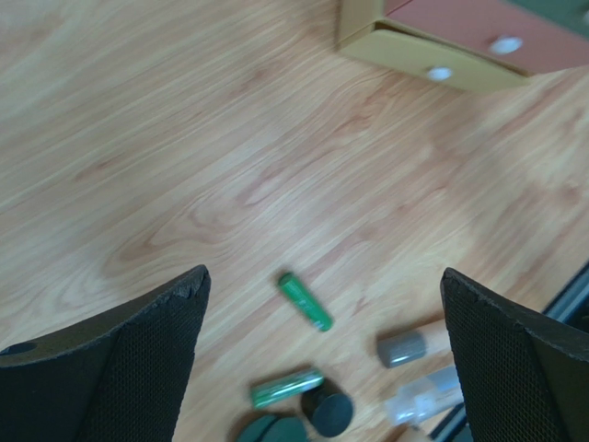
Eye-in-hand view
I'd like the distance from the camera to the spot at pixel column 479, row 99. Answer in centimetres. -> I'd estimate 43.8 centimetres.
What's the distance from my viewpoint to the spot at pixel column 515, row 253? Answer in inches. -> The depth is 19.3 inches.
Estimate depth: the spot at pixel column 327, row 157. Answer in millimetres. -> Approximately 373 millimetres.
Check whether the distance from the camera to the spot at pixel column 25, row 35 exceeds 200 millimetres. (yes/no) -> Yes
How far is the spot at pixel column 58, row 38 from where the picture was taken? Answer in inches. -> Maybe 11.3 inches.
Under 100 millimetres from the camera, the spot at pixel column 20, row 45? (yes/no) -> No
